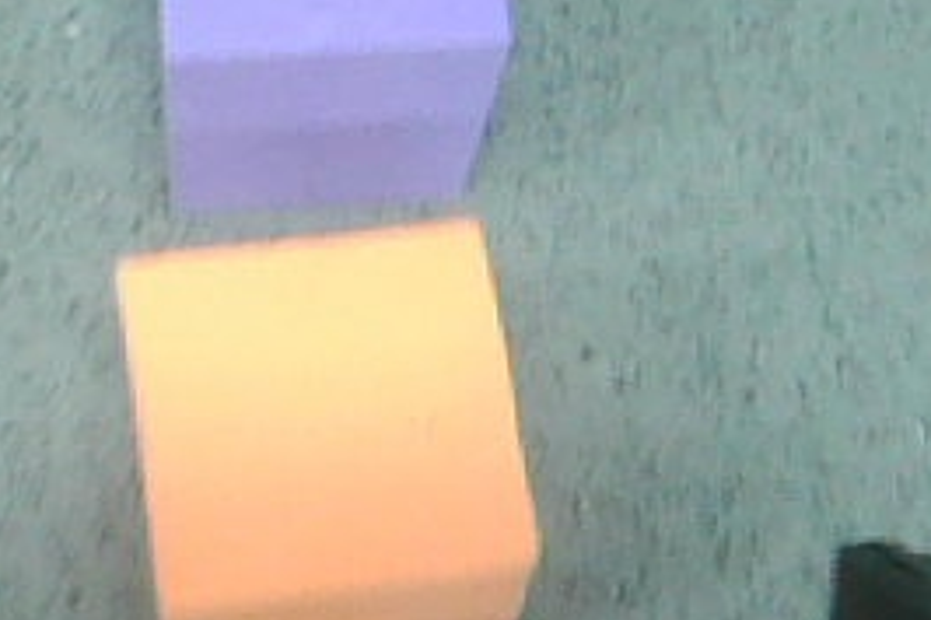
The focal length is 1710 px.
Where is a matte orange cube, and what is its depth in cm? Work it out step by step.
Location: (327, 397)
Endpoints: (145, 480), (517, 435)
Size in the image = sqrt((517 - 145)^2 + (480 - 435)^2) = 375 px
Actual size ≈ 5.7 cm
Distance = focal length * actual size / size in the image = 1710 * 5.7 / 375 = 26.0 cm
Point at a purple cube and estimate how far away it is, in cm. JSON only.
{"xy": [334, 8], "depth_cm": 29.9}
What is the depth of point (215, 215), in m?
0.35
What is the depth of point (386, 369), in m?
0.27
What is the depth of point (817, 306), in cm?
34.1
